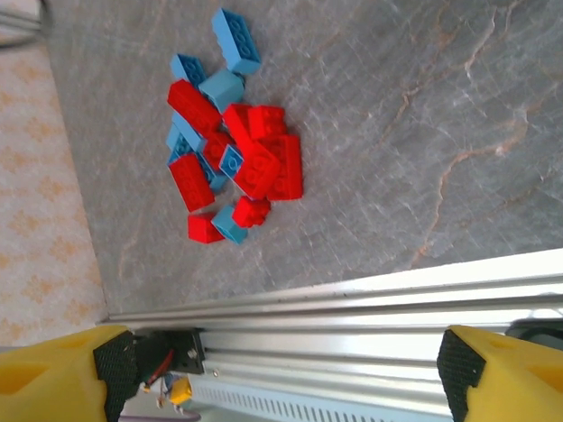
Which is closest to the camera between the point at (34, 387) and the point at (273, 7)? the point at (34, 387)
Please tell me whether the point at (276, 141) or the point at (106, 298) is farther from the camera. the point at (106, 298)
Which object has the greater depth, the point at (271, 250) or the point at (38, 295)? the point at (38, 295)
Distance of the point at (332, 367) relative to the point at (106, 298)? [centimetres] 56.6cm
